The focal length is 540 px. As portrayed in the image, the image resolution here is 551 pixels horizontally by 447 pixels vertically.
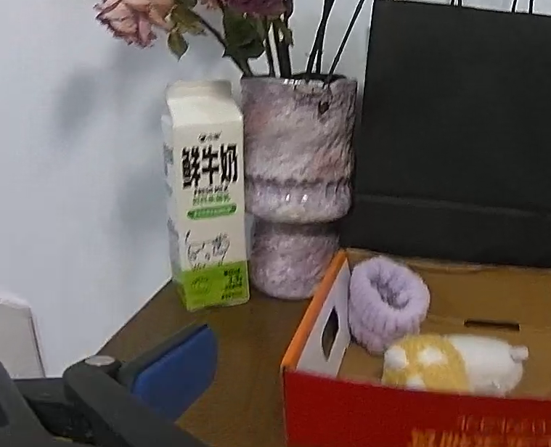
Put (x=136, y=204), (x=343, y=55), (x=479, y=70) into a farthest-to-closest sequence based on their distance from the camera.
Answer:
(x=136, y=204) > (x=343, y=55) > (x=479, y=70)

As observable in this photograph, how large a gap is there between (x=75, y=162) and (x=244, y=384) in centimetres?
47.4

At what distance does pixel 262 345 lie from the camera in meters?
0.51

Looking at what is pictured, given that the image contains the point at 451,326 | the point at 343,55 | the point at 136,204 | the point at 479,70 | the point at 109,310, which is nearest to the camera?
the point at 479,70

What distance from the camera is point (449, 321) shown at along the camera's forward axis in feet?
1.78

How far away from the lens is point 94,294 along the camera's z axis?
837mm

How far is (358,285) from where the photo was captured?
504 millimetres

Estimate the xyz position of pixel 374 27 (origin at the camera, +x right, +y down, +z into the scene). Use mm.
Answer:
(93, -194, 506)

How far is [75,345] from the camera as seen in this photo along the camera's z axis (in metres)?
0.89

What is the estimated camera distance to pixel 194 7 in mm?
560

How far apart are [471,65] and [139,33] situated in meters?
0.32

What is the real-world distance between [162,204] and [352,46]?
0.34m

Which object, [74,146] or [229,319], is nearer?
[229,319]

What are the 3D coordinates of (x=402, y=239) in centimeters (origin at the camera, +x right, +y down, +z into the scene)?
(13.2, 1.7, 55.4)

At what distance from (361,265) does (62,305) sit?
573 mm

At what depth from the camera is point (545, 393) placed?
41.4 centimetres

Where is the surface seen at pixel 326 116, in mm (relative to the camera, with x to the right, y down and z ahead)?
(50, -107, 538)

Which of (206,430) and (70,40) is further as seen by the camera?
(70,40)

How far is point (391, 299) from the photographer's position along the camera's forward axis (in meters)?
0.51

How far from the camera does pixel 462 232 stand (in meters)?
0.53

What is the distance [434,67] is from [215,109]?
223 millimetres

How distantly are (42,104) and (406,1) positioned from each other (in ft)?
1.83

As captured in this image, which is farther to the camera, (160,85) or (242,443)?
(160,85)
